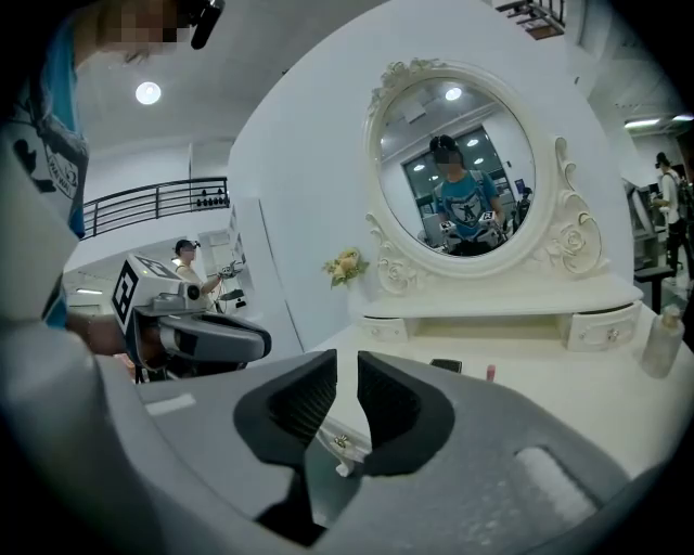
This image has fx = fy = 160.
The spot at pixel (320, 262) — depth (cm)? Somewhere near 93.4 cm.
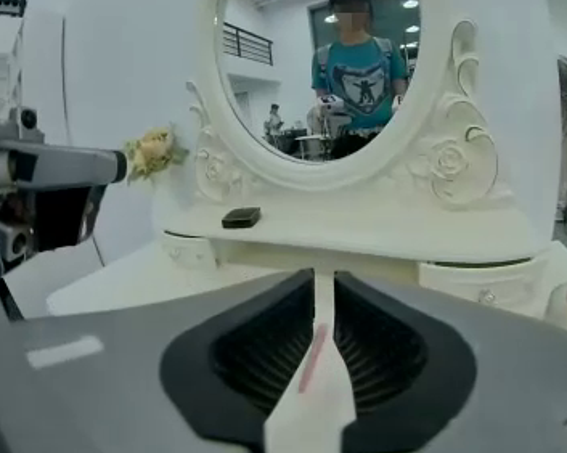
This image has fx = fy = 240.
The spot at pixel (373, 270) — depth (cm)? Somewhere near 42.9 cm.
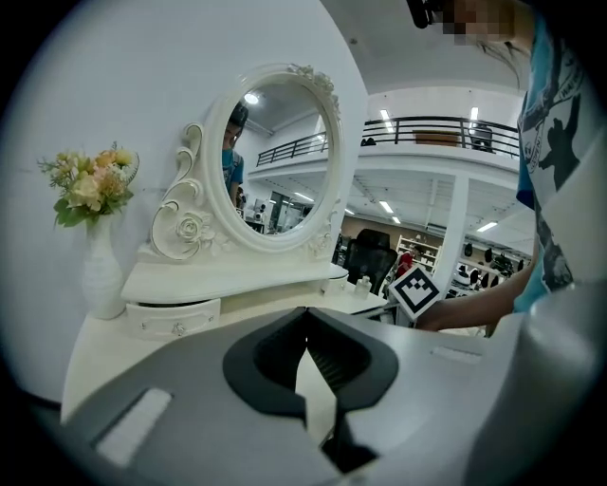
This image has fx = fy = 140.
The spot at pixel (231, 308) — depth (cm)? Somewhere near 33.4 cm.
